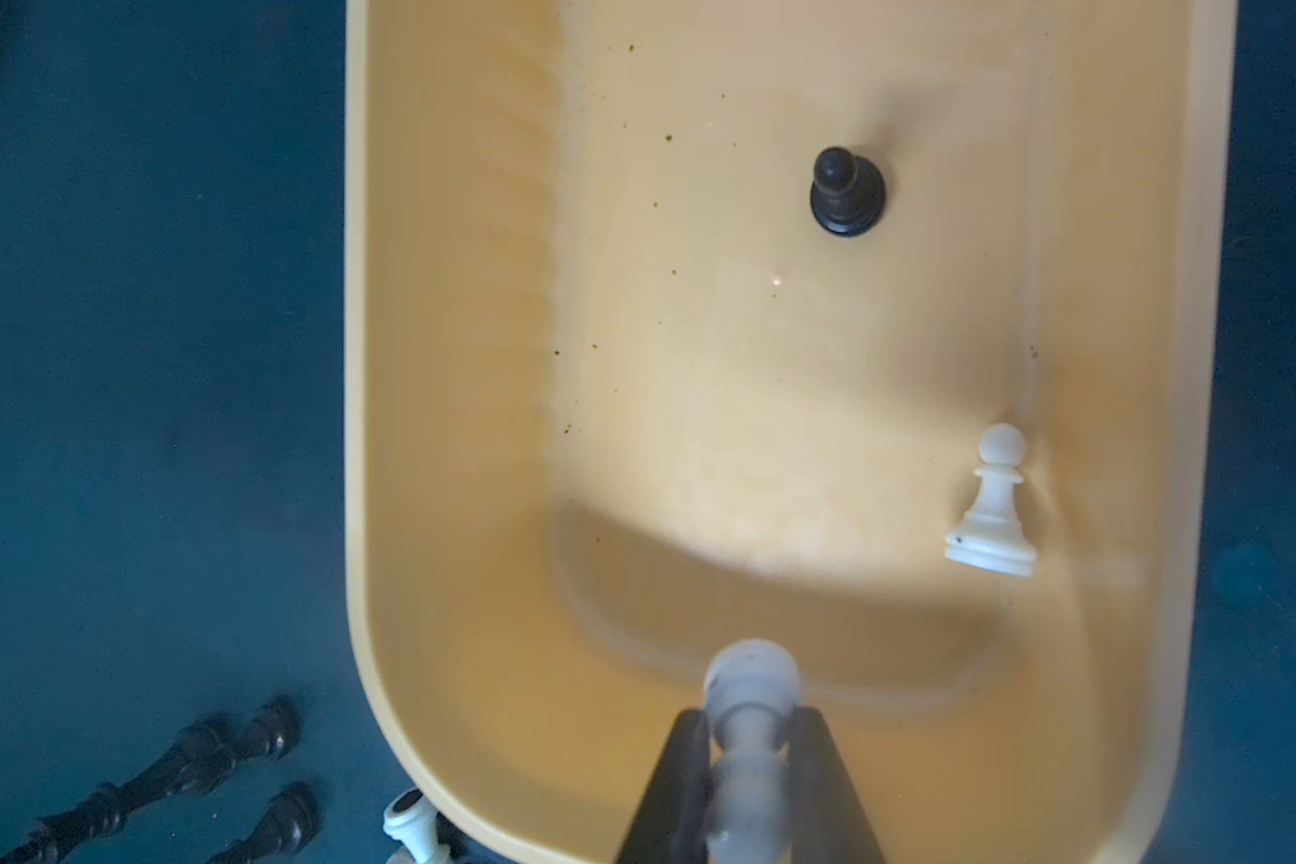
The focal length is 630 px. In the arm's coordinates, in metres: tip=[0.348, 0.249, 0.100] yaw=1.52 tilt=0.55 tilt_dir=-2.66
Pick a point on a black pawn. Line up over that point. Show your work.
Black pawn: pixel (847, 190)
Where the gripper would land: (818, 592)
Error right in the image ≈ 0.010 m
Error up in the image ≈ 0.098 m
Image right, in the arm's axes = (cos(yaw), sin(yaw)) = (cos(1.52), sin(1.52)) = (0.051, 0.999)
Image up, in the arm's axes = (-sin(yaw), cos(yaw)) = (-0.999, 0.051)
Move = error right × image right + error up × image up = 0.010 × (0.051, 0.999) + 0.098 × (-0.999, 0.051) = (-0.097, 0.015) m
New position = tip + move = (0.348, 0.249) + (-0.097, 0.015) = (0.251, 0.264) m
Length of the move = √((-0.097)² + 0.015²) = 0.098 m
Lined up to begin with (within 0.02 m)? 0.098 ≥ 0.02, so no
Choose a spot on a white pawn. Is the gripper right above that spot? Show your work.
White pawn: pixel (993, 504)
Where the gripper would land: (818, 592)
Error right in the image ≈ 0.045 m
Error up in the image ≈ 0.027 m
Image right, in the arm's axes = (cos(yaw), sin(yaw)) = (cos(1.52), sin(1.52)) = (0.051, 0.999)
Image up, in the arm's axes = (-sin(yaw), cos(yaw)) = (-0.999, 0.051)
Move = error right × image right + error up × image up = 0.045 × (0.051, 0.999) + 0.027 × (-0.999, 0.051) = (-0.025, 0.046) m
New position = tip + move = (0.348, 0.249) + (-0.025, 0.046) = (0.323, 0.295) m
Length of the move = √((-0.025)² + 0.046²) = 0.052 m
Lined up (within 0.02 m)? 0.052 ≥ 0.02, so no
